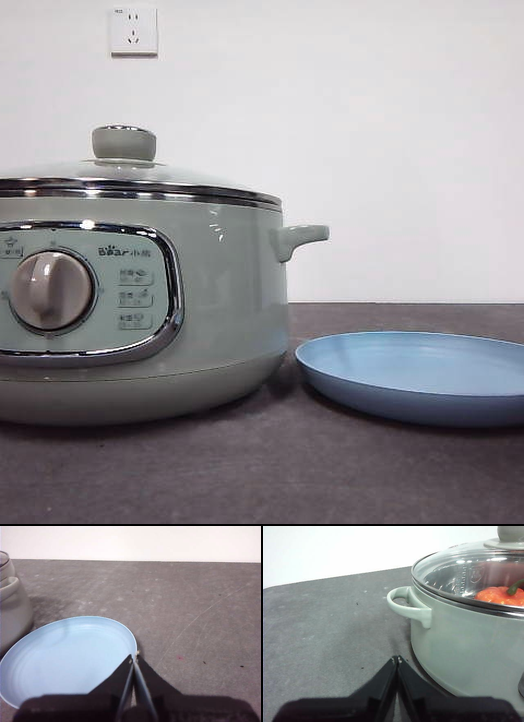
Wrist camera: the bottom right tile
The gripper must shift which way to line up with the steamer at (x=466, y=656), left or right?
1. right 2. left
1
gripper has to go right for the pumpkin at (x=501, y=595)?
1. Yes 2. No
1
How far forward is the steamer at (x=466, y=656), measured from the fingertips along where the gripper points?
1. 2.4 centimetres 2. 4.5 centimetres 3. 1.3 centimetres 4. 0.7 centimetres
2
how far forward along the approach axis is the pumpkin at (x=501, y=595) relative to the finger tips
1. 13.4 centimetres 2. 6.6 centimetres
1
